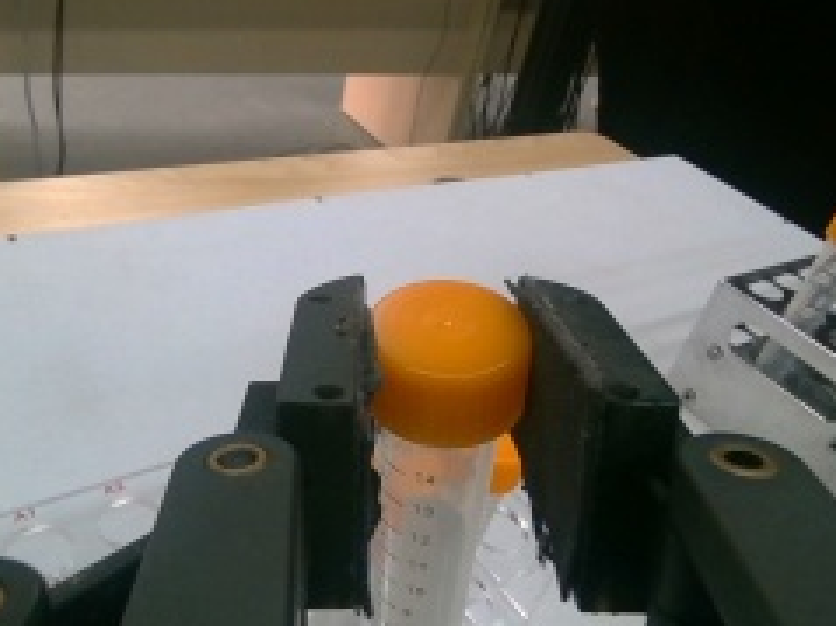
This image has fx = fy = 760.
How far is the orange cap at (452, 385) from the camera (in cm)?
10.7
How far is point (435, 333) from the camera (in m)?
0.10
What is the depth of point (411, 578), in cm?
11.8
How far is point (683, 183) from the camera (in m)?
0.68
